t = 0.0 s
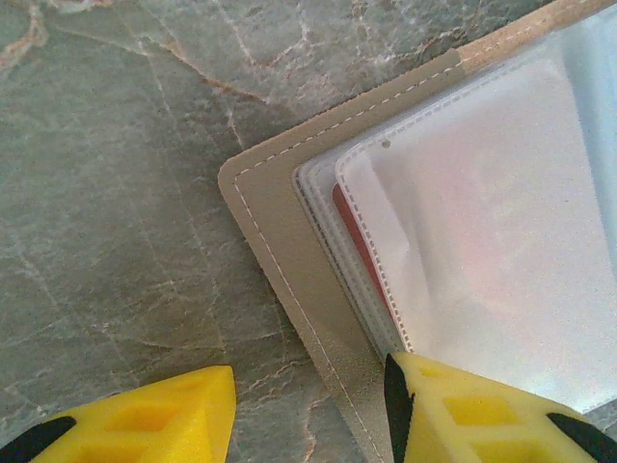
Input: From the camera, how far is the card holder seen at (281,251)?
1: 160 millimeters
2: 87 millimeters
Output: 2
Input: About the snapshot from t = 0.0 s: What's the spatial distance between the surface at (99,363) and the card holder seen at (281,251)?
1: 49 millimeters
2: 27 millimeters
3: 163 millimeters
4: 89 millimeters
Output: 1
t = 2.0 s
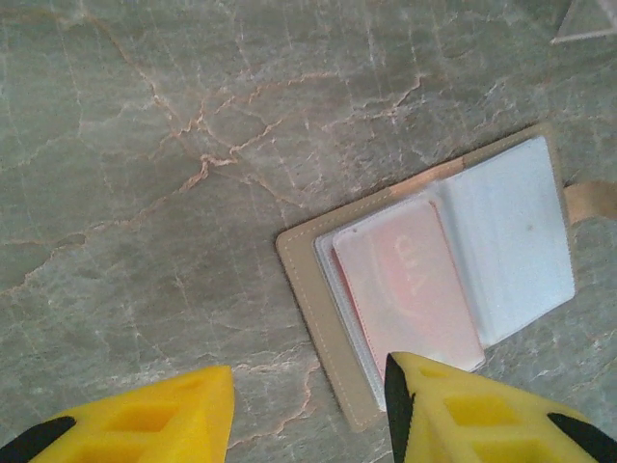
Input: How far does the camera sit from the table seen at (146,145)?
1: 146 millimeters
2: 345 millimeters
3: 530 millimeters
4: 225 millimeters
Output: 1
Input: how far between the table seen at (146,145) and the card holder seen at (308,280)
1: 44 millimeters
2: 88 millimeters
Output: 2
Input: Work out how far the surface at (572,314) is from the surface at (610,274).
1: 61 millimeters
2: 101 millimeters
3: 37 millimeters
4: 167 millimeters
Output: 3
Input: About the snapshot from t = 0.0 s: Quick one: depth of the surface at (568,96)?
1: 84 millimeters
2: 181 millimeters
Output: 1
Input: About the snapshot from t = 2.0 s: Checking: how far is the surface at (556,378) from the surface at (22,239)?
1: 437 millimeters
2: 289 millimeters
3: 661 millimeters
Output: 2
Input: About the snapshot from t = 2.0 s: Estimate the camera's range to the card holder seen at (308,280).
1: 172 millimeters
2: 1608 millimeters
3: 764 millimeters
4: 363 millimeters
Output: 1
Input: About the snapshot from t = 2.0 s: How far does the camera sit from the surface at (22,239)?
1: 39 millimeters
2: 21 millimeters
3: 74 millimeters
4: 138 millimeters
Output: 4
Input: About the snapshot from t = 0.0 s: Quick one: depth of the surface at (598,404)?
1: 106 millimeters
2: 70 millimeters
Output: 1
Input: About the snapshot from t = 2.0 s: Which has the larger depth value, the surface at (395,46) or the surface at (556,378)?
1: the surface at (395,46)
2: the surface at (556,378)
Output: 2
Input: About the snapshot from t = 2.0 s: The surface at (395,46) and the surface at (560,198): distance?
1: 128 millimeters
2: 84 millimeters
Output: 1
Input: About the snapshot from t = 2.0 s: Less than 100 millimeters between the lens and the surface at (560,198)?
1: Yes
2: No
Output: 2
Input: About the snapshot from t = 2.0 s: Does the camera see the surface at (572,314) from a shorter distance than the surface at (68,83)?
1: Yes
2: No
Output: 2
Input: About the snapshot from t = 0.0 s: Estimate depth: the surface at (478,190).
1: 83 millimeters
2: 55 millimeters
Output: 1
